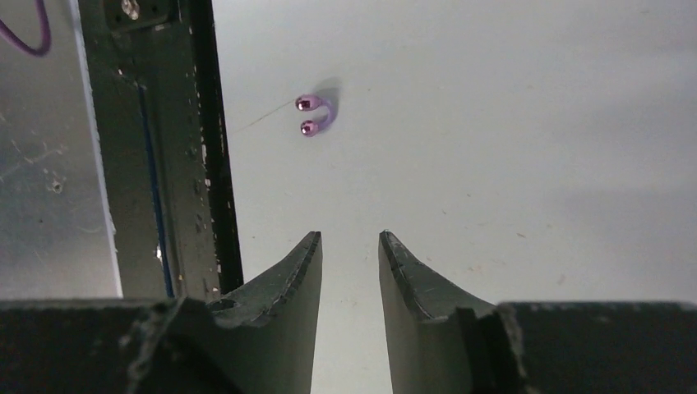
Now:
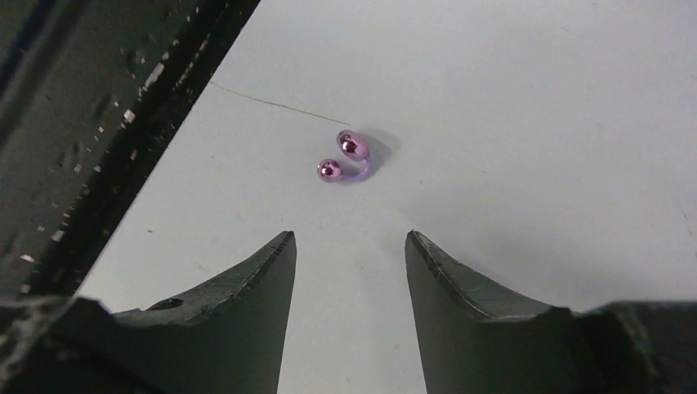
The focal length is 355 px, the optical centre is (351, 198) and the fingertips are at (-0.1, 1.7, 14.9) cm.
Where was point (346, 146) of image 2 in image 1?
[301, 106]
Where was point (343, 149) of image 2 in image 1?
[301, 109]
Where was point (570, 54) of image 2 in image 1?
out of view
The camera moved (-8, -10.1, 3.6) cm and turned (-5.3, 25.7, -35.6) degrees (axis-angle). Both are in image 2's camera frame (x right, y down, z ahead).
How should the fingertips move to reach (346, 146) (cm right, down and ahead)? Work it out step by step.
Match in image 1: (301, 106)
Lens distortion: small
With the camera's turn undone = (301, 106) rotated by (5.3, -25.7, 35.6) degrees = (214, -12)
Parallax in y = -12 - 146 = -158 px
Pixels from centre = -12 - 198 = -210 px
Depth = (focal length * move down - pixels from centre * move ahead) / parallax = (355 * (-10.1) - (-210) * 3.6) / (-158) = (-3585.5 - (-756)) / (-158) = -2829.5 / (-158) = 17.9 cm
Right of the camera = (x - centre x) * depth / focal length = (346 - 351) * 17.9 / 355 = -0.3 cm
Down from the camera = (y - centre y) * depth / focal length = (146 - 198) * 17.9 / 355 = -2.6 cm
Offset = (right, down, depth) - fingertips = (-0.3, -2.6, 17.9) - (-0.1, 1.7, 14.9) = (-0.2, -4.3, 3.0) cm
Between the fingers? no
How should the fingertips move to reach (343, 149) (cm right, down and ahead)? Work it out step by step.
Match in image 1: (301, 109)
Lens distortion: small
With the camera's turn undone = (301, 109) rotated by (5.3, -25.7, 35.6) degrees = (212, -9)
Parallax in y = -9 - 149 = -158 px
Pixels from centre = -9 - 198 = -207 px
Depth = (focal length * move down - pixels from centre * move ahead) / parallax = (355 * (-10.1) - (-207) * 3.6) / (-158) = (-3585.5 - (-745.2)) / (-158) = -2840.3 / (-158) = 18.0 cm
Right of the camera = (x - centre x) * depth / focal length = (343 - 351) * 18.0 / 355 = -0.4 cm
Down from the camera = (y - centre y) * depth / focal length = (149 - 198) * 18.0 / 355 = -2.5 cm
Offset = (right, down, depth) - fingertips = (-0.4, -2.5, 18.0) - (-0.1, 1.7, 14.9) = (-0.3, -4.2, 3.1) cm
Between the fingers? no
